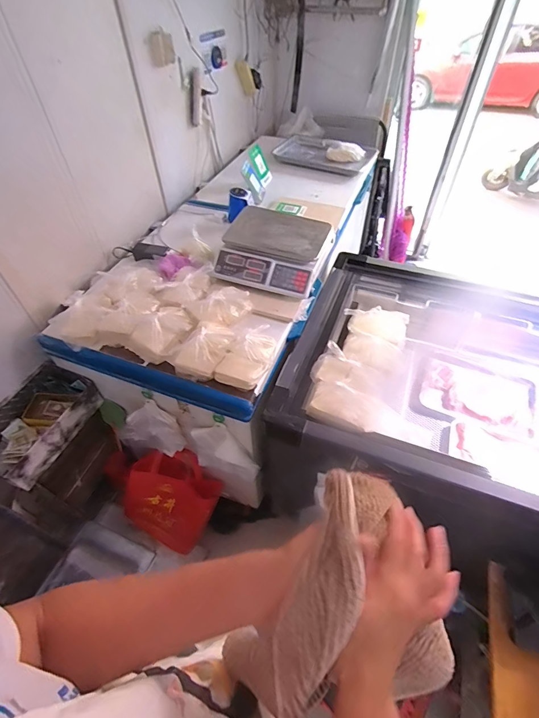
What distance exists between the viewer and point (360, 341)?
105.4cm

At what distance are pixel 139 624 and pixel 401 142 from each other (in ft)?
9.338

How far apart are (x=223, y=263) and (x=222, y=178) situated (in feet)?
3.523

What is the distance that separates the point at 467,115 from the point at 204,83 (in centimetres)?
164.9

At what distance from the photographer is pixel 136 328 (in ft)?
3.445

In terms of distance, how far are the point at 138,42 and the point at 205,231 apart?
0.664 metres

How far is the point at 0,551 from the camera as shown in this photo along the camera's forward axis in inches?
46.50

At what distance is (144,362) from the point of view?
1.029m

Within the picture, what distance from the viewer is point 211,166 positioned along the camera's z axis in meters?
1.930

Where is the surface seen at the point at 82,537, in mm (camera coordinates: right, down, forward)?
(-634, 603, 1218)

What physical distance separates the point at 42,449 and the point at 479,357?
1.570 m

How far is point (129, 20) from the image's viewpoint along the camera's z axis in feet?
3.959

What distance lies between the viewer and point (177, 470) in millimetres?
1353

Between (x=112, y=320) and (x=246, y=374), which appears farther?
(x=112, y=320)

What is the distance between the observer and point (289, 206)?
1595mm

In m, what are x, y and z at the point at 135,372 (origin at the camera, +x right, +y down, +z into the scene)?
(-0.394, 0.041, 1.060)

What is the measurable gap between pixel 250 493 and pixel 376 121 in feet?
7.831

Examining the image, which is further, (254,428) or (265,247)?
(265,247)

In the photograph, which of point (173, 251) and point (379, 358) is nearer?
point (379, 358)

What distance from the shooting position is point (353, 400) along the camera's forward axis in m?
0.917

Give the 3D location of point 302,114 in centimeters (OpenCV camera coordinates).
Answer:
(21.3, -159.7, 234.9)
